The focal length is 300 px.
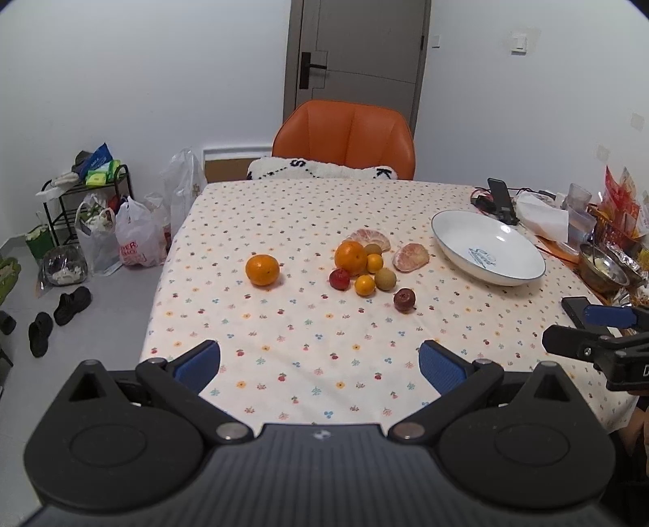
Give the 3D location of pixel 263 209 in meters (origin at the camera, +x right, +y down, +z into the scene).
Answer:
(-0.103, -0.110, 0.523)

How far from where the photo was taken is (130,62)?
1169 mm

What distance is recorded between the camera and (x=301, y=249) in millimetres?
424

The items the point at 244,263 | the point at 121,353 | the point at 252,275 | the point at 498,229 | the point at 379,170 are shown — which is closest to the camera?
the point at 252,275

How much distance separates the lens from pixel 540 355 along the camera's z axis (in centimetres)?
28.7

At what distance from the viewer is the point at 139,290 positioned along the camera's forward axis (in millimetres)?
1366

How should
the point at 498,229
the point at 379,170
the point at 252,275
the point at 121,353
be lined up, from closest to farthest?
the point at 252,275 < the point at 498,229 < the point at 379,170 < the point at 121,353

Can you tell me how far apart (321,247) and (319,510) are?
1.319 feet

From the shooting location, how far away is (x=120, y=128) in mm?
1389

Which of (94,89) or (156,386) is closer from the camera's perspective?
(156,386)

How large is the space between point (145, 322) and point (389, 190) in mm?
1192

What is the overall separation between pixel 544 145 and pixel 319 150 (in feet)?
2.97

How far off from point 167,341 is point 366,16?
1.95 metres

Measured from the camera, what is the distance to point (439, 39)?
4.366ft

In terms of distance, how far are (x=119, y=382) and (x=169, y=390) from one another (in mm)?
24

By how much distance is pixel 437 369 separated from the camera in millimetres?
115

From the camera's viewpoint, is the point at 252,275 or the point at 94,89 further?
the point at 94,89

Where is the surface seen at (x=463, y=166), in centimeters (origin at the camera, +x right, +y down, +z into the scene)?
(75.6, -56.3, 141.8)

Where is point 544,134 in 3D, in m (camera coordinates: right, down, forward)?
(0.891, -0.548, 0.869)

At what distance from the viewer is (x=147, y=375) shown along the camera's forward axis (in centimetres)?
7.8

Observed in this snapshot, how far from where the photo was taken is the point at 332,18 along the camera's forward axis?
51.03 inches

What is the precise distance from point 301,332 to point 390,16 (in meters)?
1.97

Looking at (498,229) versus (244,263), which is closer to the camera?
(244,263)
